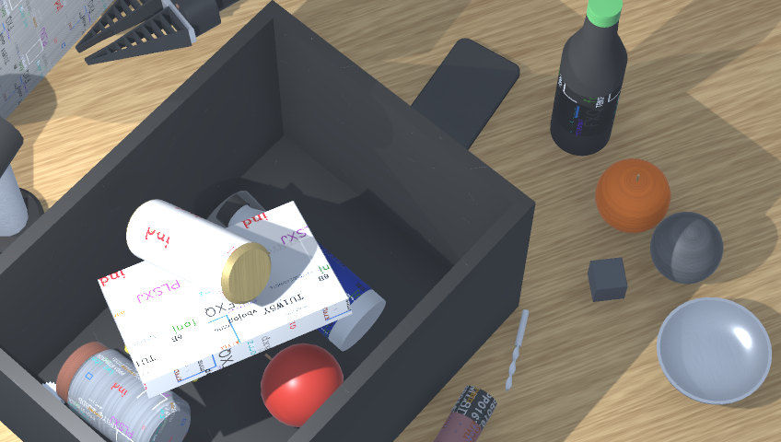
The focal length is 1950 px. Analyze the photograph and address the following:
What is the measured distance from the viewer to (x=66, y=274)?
1.70 m

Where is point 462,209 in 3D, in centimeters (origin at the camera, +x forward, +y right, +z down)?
(171.4, 6.4, -1.0)

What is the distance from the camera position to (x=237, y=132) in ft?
5.91

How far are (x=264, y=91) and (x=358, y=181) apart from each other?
0.426 feet

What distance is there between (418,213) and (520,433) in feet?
0.73

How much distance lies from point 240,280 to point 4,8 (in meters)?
0.39

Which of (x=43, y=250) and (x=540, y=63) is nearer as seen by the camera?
(x=43, y=250)

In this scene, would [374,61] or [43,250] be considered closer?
[43,250]

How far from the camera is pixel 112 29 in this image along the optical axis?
1.83 metres

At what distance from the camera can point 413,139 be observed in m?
1.68

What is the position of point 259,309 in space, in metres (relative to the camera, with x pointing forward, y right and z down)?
(1.622, -0.109, 0.074)

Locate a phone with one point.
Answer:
(466,90)

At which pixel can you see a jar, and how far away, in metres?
(119, 398), 1.674 metres

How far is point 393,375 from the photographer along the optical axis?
1.61 m

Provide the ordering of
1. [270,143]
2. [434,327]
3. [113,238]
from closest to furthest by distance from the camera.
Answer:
[434,327] → [113,238] → [270,143]

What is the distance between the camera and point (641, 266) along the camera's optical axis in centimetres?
184.4

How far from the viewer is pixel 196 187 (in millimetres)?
1808

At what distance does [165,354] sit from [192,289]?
70 mm

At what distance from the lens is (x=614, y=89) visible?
179.2cm
